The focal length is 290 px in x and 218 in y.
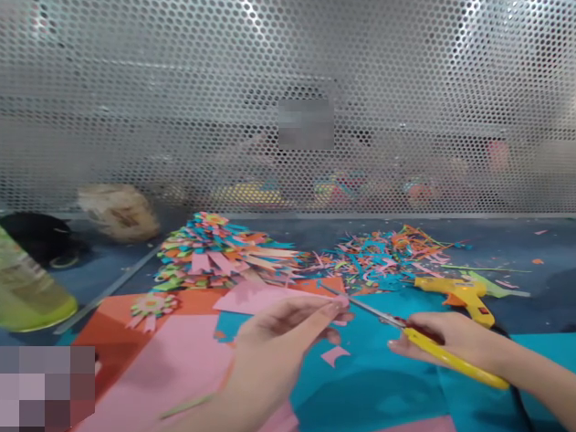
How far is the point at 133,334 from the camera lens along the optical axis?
1.190 feet

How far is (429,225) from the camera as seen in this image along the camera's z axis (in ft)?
1.956

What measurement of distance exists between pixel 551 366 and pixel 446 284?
19.8 centimetres

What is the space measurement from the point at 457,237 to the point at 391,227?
0.473ft

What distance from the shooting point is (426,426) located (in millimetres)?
182

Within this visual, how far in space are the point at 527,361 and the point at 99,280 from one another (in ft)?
1.829

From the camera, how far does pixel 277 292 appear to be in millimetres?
393

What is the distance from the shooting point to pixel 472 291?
0.327 meters

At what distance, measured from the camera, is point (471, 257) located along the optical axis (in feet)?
1.458

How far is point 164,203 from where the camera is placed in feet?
2.384

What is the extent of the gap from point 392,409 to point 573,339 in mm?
255

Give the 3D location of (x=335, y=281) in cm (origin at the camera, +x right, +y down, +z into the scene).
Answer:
(6.7, 12.7, 41.4)

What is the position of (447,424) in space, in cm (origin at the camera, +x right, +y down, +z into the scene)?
(12.8, 23.4, 17.9)

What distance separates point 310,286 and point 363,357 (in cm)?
15.8

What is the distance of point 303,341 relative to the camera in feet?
0.675

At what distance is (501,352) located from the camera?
16.7 cm

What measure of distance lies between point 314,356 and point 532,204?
0.765 meters

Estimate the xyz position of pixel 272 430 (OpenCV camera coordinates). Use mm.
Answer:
(-17, 230, 211)
